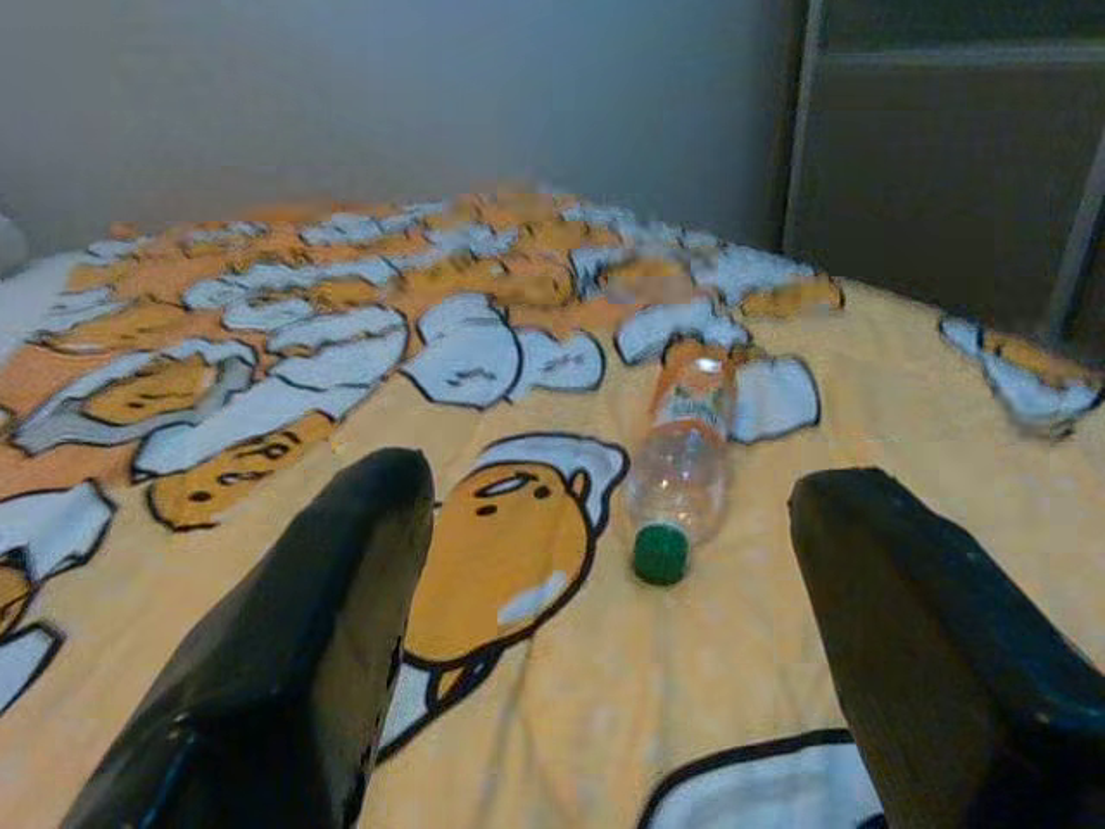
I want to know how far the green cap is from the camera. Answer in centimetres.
37.3 cm
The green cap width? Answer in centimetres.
2.7 cm
